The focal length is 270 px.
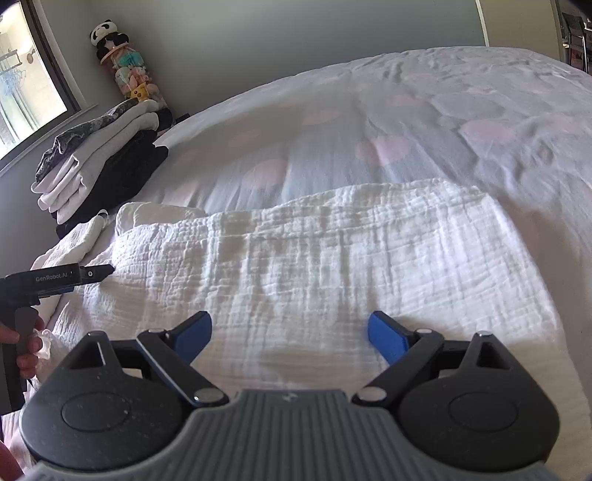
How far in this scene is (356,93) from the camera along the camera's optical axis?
19.31 inches

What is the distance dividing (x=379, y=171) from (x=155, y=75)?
6.961 ft

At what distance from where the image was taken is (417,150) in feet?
0.90

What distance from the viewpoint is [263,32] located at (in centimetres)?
137.4

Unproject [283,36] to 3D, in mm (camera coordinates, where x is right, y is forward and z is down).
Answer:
(-50, 1381, -1353)

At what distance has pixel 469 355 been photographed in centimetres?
6.6

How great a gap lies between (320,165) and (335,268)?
0.586ft

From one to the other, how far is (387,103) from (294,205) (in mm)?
326

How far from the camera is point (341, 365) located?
0.14 meters

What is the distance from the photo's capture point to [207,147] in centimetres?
54.2

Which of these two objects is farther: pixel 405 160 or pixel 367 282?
pixel 405 160

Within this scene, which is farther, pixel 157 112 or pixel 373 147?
pixel 157 112

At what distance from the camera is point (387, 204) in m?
0.19

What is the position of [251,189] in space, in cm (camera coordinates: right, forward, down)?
(-4.8, 33.3, -7.3)

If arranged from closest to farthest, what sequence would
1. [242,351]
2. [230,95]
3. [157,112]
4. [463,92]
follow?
[242,351] → [463,92] → [157,112] → [230,95]

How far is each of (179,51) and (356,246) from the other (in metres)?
2.08

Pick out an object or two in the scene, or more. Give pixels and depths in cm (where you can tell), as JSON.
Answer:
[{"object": "white crinkled muslin garment", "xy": [314, 259], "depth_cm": 18.9}, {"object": "window", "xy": [26, 86]}]

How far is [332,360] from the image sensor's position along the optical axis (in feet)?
0.47
